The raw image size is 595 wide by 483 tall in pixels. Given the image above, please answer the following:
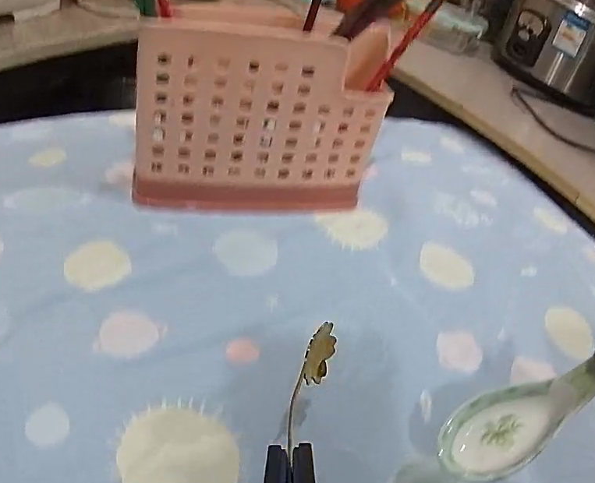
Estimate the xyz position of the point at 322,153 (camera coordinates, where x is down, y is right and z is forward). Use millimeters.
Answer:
(-68, 19, 365)

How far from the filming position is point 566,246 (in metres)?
0.45

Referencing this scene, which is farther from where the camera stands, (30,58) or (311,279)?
(30,58)

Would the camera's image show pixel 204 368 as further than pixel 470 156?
No

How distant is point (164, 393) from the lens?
0.783 ft

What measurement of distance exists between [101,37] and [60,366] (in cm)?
42.0

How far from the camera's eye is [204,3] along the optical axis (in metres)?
0.65

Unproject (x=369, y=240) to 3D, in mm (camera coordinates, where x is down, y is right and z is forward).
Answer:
(-2, 56, 376)

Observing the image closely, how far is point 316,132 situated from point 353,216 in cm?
8.3

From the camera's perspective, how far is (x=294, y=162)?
362mm

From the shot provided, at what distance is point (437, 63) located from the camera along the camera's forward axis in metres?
0.73

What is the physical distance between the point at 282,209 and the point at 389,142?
8.12 inches

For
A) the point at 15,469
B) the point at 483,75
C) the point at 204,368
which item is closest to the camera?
the point at 15,469

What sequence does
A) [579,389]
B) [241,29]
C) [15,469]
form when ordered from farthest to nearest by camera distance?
[241,29] → [15,469] → [579,389]

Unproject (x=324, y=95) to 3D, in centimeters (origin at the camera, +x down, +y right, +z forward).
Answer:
(-10.4, 1.9, 32.8)

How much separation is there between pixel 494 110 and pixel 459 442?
558mm

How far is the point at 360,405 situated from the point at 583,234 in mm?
388

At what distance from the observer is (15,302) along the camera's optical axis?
0.860 ft

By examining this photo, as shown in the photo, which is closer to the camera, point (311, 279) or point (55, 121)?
point (311, 279)

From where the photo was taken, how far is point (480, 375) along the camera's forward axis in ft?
0.96

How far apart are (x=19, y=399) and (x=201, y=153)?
0.675 feet

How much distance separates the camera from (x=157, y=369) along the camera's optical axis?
24.9 centimetres

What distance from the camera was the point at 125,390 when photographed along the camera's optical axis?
235mm
